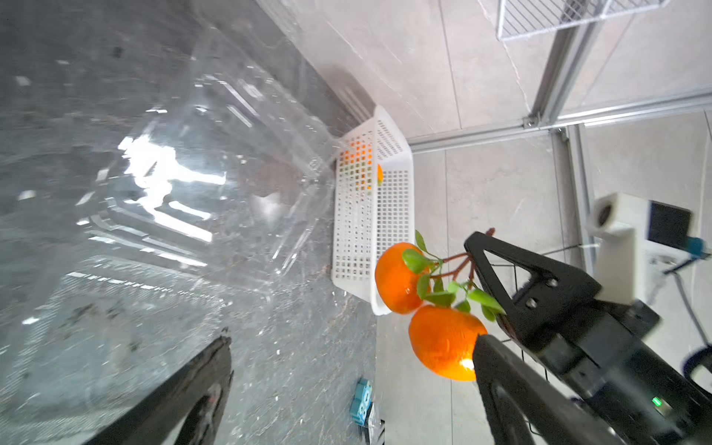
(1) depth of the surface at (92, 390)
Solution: 7.2 inches
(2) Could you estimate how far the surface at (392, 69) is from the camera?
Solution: 18.9 inches
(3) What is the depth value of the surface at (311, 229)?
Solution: 16.8 inches
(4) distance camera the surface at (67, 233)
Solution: 6.9 inches
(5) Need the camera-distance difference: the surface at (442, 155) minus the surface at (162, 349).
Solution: 19.8 inches
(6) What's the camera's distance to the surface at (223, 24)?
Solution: 11.5 inches
